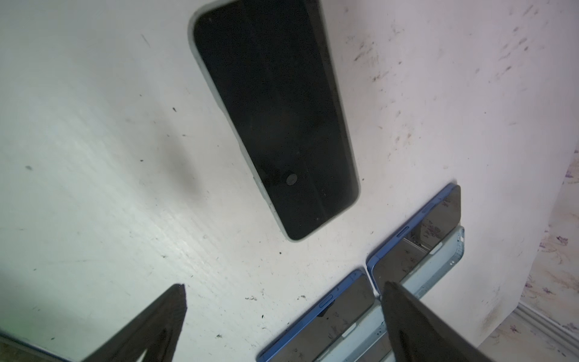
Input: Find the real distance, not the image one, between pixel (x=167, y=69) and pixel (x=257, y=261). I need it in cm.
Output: 13.8 centimeters
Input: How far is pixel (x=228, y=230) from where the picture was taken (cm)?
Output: Roughly 14.8 centimeters.
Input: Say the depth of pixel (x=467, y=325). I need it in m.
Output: Roughly 0.492 meters from the viewpoint.
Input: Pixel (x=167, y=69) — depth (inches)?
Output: I'd say 4.1 inches.
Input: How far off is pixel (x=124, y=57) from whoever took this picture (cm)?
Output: Estimated at 9.5 centimeters.
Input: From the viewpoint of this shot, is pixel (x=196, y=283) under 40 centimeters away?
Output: Yep
